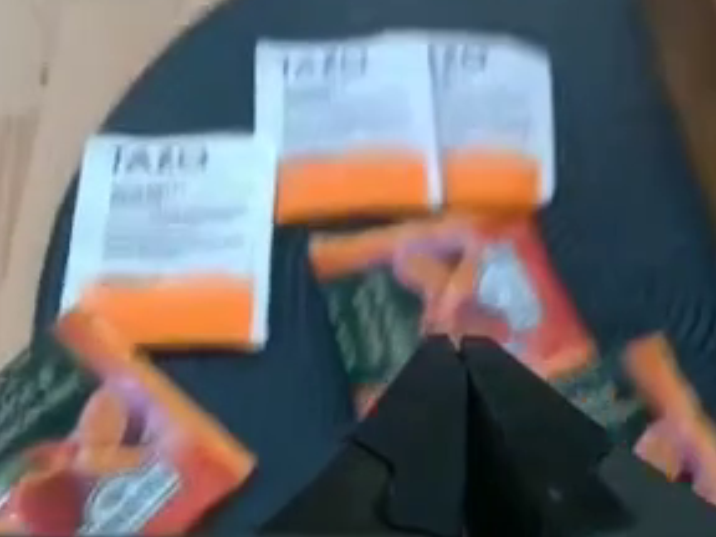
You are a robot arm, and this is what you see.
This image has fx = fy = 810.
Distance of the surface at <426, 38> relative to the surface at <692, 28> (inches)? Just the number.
3.9
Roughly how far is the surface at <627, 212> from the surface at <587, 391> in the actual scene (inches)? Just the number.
2.9
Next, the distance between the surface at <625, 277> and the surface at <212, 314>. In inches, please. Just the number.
5.3
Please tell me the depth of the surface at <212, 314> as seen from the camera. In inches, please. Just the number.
10.0
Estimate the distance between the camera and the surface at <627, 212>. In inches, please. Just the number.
11.0
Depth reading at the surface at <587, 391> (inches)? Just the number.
9.6
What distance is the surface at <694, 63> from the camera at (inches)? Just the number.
11.4
